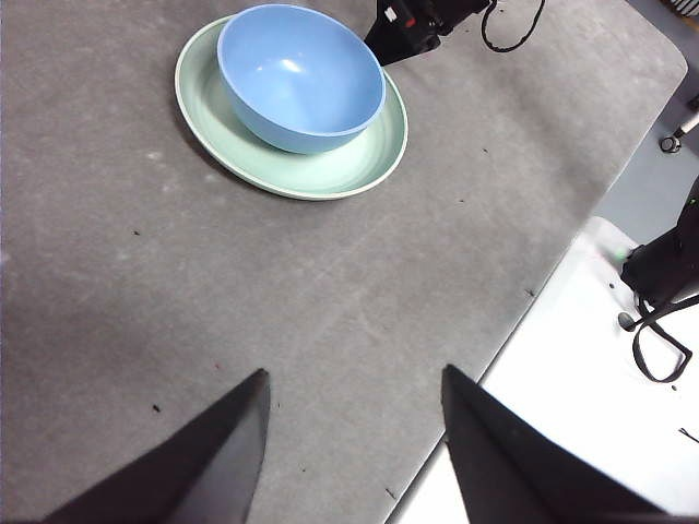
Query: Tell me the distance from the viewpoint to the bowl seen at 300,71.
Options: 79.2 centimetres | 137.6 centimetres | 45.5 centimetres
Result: 45.5 centimetres
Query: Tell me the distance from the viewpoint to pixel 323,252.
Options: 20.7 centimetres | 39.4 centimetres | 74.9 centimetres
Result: 39.4 centimetres
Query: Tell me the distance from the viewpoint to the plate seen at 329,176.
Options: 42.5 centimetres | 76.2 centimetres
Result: 42.5 centimetres
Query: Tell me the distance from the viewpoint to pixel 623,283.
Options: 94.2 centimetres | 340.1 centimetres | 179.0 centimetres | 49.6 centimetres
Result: 49.6 centimetres
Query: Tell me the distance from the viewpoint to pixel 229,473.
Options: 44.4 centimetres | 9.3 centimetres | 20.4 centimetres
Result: 9.3 centimetres
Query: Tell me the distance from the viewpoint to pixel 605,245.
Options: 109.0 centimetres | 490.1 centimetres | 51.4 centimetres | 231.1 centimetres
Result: 51.4 centimetres
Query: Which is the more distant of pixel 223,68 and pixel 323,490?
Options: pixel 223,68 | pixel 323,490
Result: pixel 223,68
